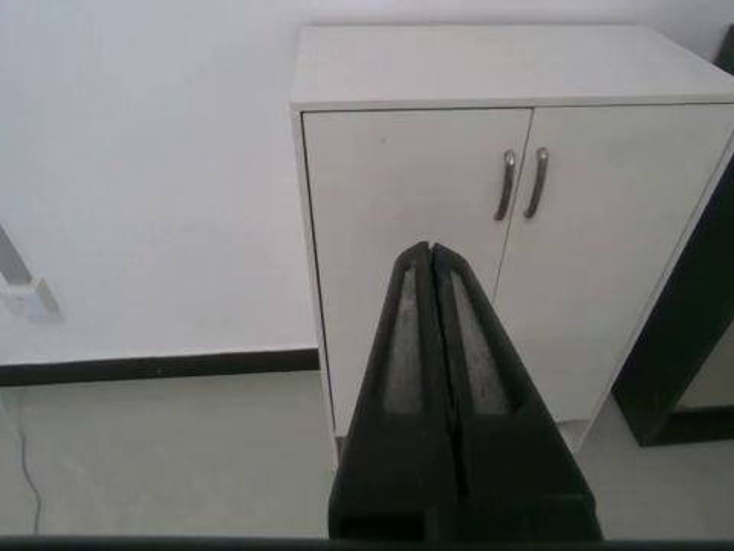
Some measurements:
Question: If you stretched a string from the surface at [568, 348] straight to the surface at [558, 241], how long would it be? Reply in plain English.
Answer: The distance is about 227 mm.

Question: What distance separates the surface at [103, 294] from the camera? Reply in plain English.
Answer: Somewhere near 985 mm.

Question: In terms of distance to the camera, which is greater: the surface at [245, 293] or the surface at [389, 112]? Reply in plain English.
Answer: My answer is the surface at [245, 293].

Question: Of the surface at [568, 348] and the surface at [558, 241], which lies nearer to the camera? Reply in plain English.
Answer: Going with the surface at [558, 241].

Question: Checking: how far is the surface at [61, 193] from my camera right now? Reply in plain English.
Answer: The camera is 835 mm from the surface at [61, 193].

